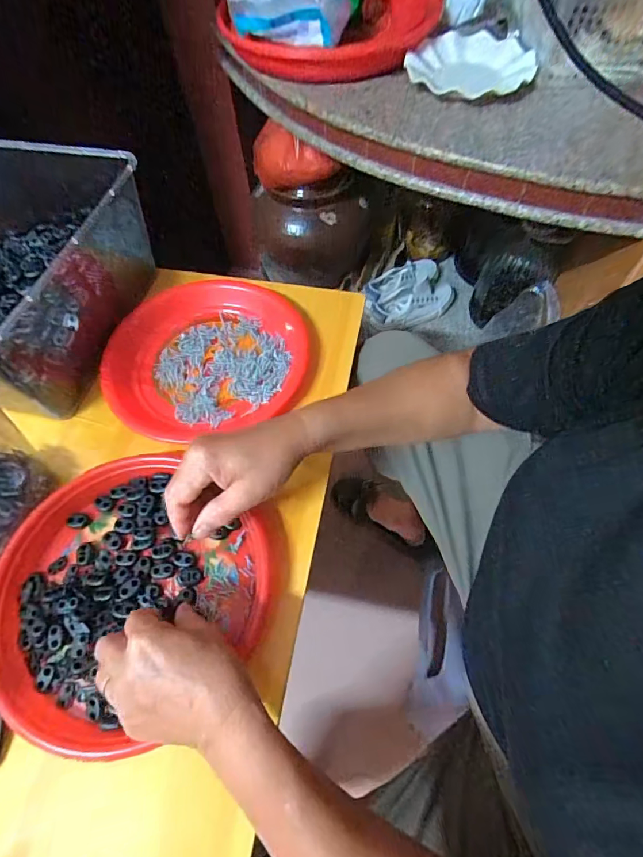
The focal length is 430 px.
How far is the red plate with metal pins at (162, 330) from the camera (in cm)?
50.1
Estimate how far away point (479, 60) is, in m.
0.64
